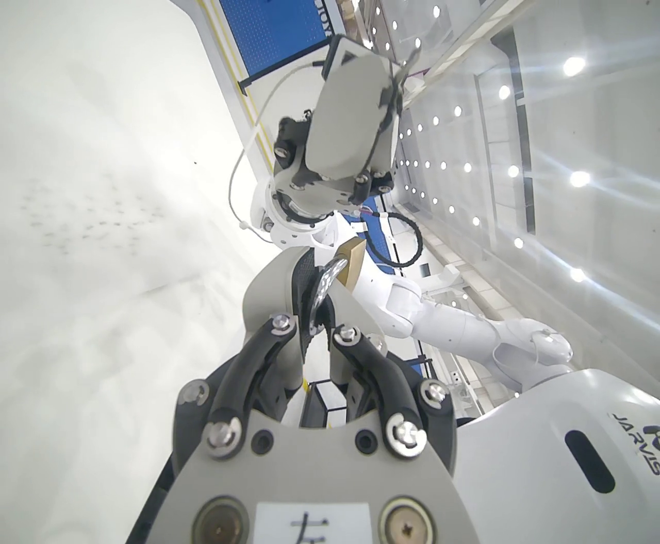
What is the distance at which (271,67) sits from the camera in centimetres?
257.3

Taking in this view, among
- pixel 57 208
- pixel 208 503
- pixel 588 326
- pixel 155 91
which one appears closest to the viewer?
pixel 208 503

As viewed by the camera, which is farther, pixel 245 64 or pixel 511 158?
pixel 511 158

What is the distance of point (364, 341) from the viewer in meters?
0.09

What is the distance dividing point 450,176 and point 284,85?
15.738 feet

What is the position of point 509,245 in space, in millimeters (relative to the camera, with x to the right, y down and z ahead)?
(4067, -558, 5150)

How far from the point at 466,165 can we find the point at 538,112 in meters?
1.72

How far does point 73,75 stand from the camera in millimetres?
225

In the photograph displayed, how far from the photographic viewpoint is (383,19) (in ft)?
16.44

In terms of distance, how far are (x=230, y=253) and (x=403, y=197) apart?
7.38 meters

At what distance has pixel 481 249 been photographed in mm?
5900

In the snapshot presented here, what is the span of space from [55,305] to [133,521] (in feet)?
0.65

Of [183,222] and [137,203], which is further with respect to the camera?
[183,222]

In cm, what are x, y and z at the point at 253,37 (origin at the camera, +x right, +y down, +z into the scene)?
(-70.2, -247.2, 244.9)

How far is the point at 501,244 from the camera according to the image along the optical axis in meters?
5.31

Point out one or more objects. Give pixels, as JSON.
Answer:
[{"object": "brass padlock", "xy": [353, 260]}]

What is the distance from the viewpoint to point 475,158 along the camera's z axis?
16.534 feet

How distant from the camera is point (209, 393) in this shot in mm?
74
